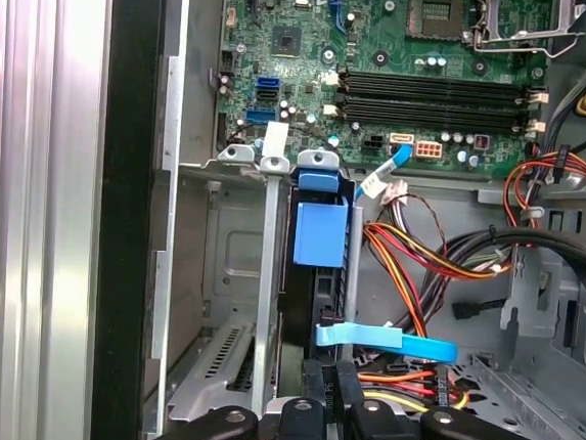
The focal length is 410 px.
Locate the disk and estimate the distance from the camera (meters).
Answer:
(324, 280), 0.177 meters

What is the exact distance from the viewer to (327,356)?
0.18 m

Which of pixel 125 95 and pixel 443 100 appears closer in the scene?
pixel 125 95

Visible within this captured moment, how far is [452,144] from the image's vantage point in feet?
0.99

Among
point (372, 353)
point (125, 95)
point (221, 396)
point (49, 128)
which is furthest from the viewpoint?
point (49, 128)

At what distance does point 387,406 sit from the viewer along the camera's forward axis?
11.0 cm

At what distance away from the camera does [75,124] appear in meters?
0.33

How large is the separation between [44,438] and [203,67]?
1.103 ft

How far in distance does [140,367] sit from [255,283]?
0.17 metres

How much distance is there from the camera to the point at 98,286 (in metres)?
0.16

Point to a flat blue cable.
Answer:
(386, 342)

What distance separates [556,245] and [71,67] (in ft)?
1.23

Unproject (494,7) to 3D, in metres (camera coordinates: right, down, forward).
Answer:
(0.148, -0.156, 0.291)

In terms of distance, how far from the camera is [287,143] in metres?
0.31

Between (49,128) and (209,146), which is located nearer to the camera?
(209,146)

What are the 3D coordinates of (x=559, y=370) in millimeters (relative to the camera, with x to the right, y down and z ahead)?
(175, 99, 257)

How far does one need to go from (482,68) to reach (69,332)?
0.39 meters

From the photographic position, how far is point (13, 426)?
0.35 metres

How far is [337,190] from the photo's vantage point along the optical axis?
0.17 meters
